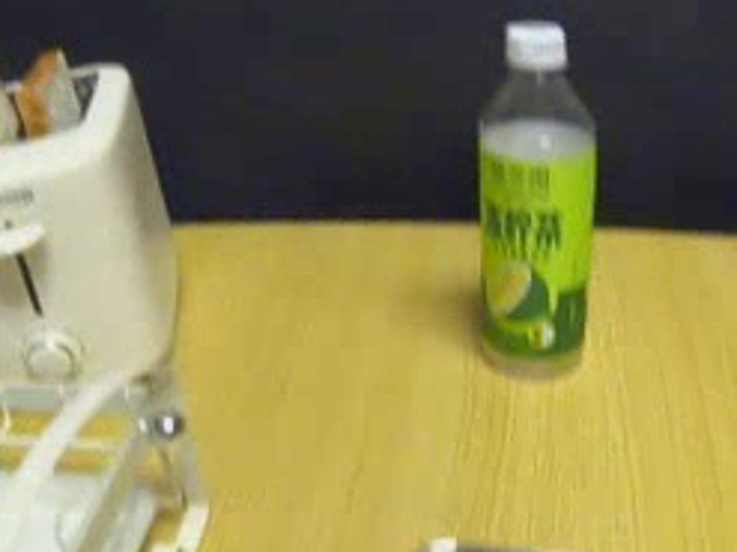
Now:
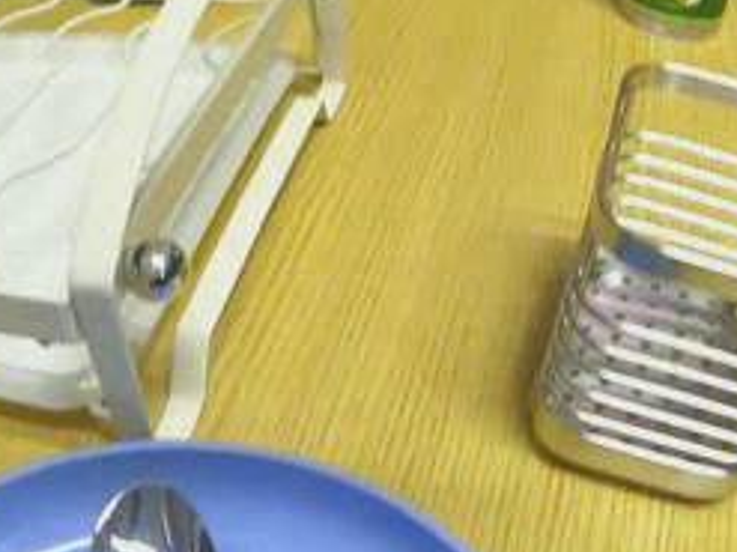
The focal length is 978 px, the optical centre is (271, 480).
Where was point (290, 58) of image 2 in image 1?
[151, 489]
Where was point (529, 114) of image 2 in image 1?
[384, 512]
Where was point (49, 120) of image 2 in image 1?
out of view
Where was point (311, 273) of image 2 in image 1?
out of view
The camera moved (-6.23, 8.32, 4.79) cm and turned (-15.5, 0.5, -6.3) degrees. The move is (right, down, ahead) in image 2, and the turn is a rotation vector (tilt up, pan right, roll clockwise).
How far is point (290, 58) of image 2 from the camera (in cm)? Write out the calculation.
Same point in image 1: (151, 489)
Lens distortion: too large to triangulate
Depth by eye ≈ 39.9 cm
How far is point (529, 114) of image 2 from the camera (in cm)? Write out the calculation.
Same point in image 1: (384, 512)
Lens distortion: too large to triangulate
Depth by eye ≈ 39.7 cm
